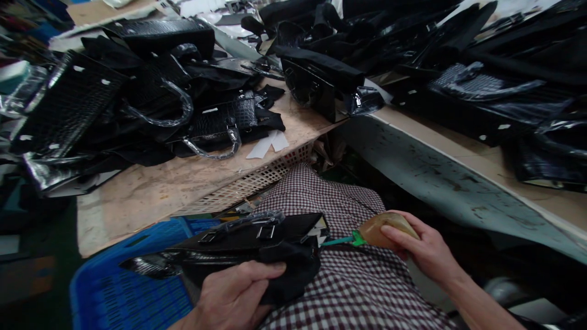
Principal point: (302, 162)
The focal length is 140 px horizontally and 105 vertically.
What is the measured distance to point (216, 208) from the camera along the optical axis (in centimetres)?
60.5

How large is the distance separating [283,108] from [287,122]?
0.266 feet

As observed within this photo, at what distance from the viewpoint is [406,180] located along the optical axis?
0.479 m

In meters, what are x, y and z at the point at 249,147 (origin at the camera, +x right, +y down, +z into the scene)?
(-0.150, -0.058, 0.409)

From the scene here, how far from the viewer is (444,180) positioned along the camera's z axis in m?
0.361

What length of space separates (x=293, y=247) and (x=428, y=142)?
1.316 feet

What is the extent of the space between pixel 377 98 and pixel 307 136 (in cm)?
19.9

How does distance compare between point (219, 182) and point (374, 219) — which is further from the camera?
point (219, 182)

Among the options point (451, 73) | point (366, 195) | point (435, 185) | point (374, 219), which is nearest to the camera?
point (374, 219)

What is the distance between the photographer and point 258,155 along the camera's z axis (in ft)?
1.275

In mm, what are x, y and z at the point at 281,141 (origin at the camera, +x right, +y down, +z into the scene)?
(-58, -81, 401)

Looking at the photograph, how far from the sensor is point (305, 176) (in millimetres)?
500

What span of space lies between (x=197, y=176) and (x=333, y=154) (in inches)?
30.70

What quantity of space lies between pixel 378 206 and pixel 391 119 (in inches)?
14.32

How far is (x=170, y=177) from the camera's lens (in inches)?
15.21

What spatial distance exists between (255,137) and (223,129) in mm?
81

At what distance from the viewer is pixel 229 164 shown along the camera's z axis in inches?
15.18

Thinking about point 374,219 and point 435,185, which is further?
point 435,185

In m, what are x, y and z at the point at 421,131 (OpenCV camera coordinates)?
(0.294, -0.105, 0.353)

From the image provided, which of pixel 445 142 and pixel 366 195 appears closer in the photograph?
pixel 445 142

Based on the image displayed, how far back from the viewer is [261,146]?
40.1 cm

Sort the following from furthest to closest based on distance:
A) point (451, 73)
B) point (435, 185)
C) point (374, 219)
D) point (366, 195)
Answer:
1. point (366, 195)
2. point (435, 185)
3. point (451, 73)
4. point (374, 219)

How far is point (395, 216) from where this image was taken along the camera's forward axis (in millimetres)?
236
